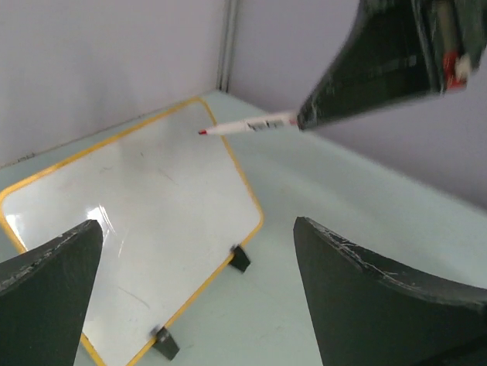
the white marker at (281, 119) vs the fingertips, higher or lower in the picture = higher
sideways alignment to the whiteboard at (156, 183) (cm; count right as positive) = -5.0
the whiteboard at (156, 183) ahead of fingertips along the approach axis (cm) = 17.4
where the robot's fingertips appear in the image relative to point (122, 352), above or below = above
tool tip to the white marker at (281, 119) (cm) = 12.3
